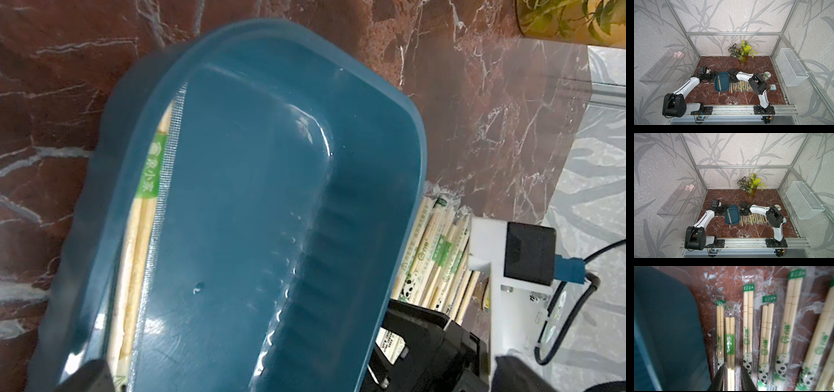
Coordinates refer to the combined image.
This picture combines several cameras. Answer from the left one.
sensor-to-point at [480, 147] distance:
42.5 cm
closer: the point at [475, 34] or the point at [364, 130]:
The point at [364, 130]
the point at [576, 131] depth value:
72.4 cm
